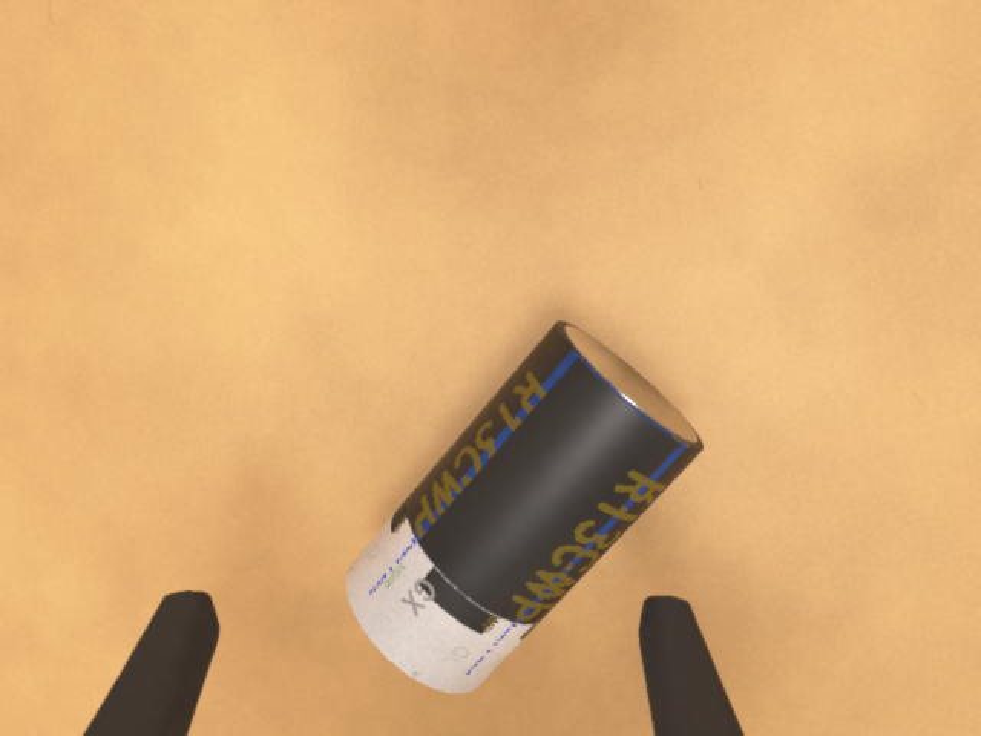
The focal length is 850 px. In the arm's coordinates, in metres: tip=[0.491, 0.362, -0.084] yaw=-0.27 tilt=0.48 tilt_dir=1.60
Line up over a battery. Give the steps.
Battery: at (517, 511)
Spot straight below the gripper: (438, 593)
Gap right in the picture ≈ 0.013 m
Gap up in the picture ≈ 0.015 m
Picture right, in the arm's axes = (cos(yaw), sin(yaw)) = (cos(-0.27), sin(-0.27)) = (0.964, -0.267)
Picture up, in the arm's axes = (-sin(yaw), cos(yaw)) = (0.267, 0.964)
Move = gap right · picture right + gap up · picture up = 0.013 · (0.964, -0.267) + 0.015 · (0.267, 0.964) = (0.017, 0.011) m
New position = tip + move = (0.491, 0.362) + (0.017, 0.011) = (0.508, 0.373) m
Length of the move = √(0.017² + 0.011²) = 0.02025 m
Lined up before the move (within 0.02 m)? 0.02025 ≥ 0.02, so no
